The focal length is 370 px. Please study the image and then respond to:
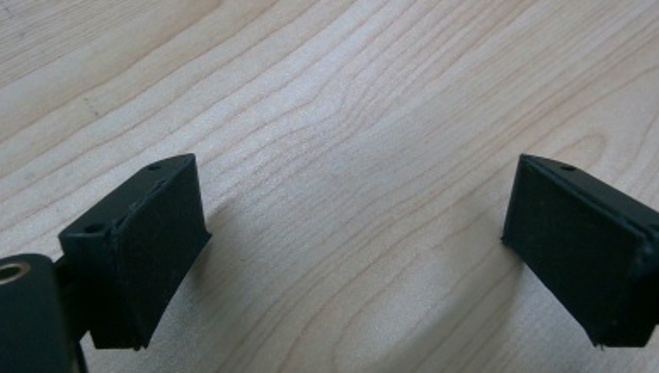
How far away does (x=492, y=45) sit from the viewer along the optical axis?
0.410 feet

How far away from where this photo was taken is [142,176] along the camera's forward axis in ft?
0.247

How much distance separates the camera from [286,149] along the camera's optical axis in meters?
0.109

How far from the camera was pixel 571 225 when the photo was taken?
2.65 inches

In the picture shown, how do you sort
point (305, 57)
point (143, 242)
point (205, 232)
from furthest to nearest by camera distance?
point (305, 57) → point (205, 232) → point (143, 242)

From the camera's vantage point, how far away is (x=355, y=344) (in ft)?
0.285

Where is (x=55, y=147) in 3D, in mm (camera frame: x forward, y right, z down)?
(108, -81, -12)

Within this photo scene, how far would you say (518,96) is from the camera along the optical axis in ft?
0.383

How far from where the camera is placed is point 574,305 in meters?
0.067

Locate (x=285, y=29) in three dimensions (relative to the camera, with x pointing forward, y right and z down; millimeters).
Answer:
(127, -15, -54)

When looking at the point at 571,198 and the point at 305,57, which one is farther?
the point at 305,57

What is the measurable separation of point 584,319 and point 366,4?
0.117m

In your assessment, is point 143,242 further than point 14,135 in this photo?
No

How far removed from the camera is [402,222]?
9.9cm

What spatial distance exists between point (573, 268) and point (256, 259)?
7.0 centimetres

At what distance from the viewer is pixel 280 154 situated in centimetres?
10.8

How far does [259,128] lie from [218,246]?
0.121 feet

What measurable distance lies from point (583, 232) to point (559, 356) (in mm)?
39

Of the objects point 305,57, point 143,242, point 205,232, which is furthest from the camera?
point 305,57

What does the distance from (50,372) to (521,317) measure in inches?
3.65

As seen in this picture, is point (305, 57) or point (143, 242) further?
point (305, 57)

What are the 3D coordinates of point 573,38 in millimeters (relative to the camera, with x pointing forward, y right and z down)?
(127, 84, -51)
